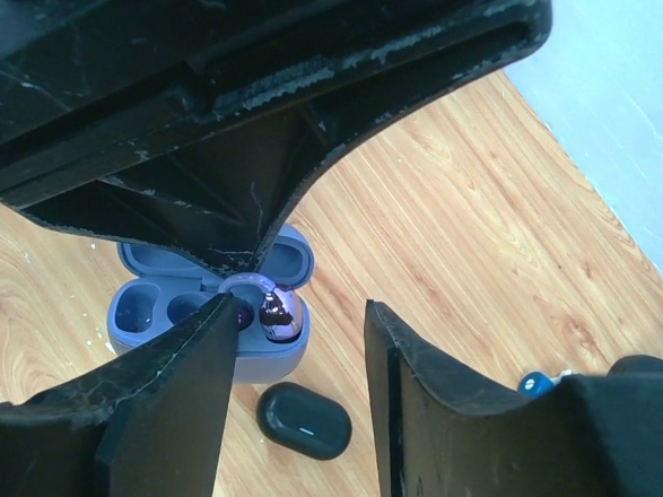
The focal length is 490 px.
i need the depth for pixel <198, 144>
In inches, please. 4.0 in.
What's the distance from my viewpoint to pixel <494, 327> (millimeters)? 423 mm.
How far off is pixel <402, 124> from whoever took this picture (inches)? 18.4 in.
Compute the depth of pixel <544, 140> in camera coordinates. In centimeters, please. 53.7 cm.
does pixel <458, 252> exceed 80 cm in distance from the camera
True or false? False.
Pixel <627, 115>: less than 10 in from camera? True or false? False.
